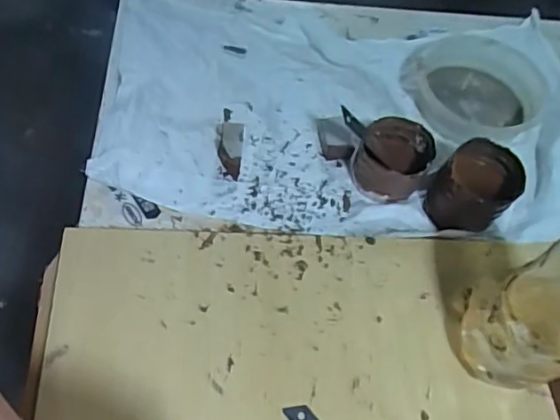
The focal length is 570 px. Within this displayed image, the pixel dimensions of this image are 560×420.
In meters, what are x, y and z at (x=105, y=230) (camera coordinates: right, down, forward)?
(-0.149, 0.017, 0.473)

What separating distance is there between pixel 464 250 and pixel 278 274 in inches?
6.52

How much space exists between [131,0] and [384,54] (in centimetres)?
28.9

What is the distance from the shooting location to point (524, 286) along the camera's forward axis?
0.449 m

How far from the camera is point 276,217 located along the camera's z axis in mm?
523

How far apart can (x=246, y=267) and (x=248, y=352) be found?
73 mm

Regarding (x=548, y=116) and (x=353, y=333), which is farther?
(x=548, y=116)

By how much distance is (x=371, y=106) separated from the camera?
61.8cm

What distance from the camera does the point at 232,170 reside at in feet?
1.743

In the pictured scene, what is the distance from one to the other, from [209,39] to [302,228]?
9.54 inches

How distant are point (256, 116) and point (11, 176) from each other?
1.185 metres

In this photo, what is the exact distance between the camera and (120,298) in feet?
1.462

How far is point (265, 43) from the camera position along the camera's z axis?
0.623m

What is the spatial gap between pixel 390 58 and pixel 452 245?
244 mm

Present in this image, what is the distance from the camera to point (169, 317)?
0.443 m

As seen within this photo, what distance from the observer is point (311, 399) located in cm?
43.0

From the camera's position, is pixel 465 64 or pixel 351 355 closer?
pixel 351 355

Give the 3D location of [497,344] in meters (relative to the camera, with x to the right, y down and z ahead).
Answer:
(0.147, 0.092, 0.410)

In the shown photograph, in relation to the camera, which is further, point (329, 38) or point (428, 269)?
point (329, 38)

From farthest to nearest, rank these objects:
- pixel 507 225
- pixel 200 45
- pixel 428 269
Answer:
pixel 200 45 → pixel 507 225 → pixel 428 269

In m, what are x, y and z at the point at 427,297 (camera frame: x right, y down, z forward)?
(0.119, 0.072, 0.488)

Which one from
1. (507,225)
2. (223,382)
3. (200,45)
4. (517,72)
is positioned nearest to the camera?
(223,382)

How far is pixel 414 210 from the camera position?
0.535 m
